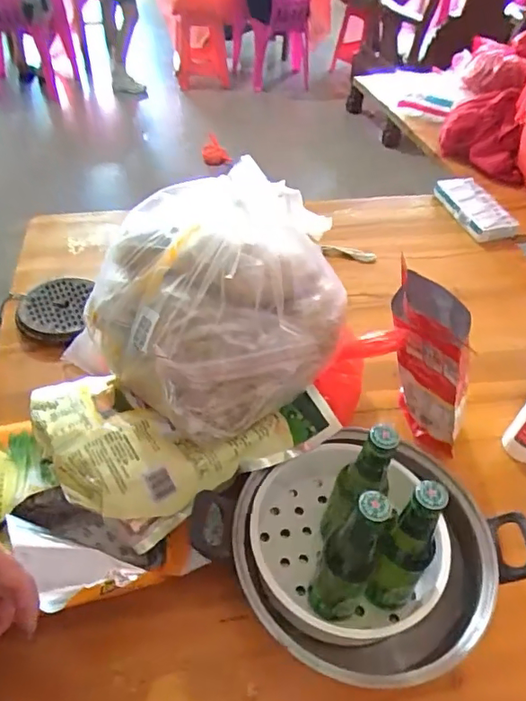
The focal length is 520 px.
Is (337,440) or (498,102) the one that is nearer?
(337,440)

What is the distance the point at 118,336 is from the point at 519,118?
3.416 feet

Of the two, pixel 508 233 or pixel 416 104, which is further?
pixel 416 104

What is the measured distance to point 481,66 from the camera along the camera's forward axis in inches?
58.77

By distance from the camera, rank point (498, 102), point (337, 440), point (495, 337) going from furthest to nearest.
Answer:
point (498, 102)
point (495, 337)
point (337, 440)

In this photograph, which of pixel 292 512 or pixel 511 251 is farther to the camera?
pixel 511 251

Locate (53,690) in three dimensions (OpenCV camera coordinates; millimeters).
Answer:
(-205, 333, 511)

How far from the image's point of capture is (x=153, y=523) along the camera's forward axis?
52.6 cm

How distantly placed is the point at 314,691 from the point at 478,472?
353 millimetres

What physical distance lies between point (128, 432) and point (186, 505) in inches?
3.79

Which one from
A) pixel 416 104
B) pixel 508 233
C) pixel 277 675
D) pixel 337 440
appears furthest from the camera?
pixel 416 104

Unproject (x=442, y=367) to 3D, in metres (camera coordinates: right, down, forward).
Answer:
(0.208, 0.019, 0.609)

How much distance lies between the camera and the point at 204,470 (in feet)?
1.789

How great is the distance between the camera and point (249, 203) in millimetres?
534

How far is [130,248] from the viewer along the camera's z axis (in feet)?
1.926

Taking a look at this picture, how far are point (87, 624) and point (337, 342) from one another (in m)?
0.402

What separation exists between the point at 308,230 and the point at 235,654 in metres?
0.455

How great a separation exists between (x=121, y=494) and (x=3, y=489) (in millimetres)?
144

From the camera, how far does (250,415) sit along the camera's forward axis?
552 mm

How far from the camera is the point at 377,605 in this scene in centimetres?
55.2

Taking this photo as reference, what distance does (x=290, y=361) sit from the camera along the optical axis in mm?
556

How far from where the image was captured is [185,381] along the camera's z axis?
52.8 cm

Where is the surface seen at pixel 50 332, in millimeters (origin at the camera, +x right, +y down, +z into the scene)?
(-317, -27, 781)
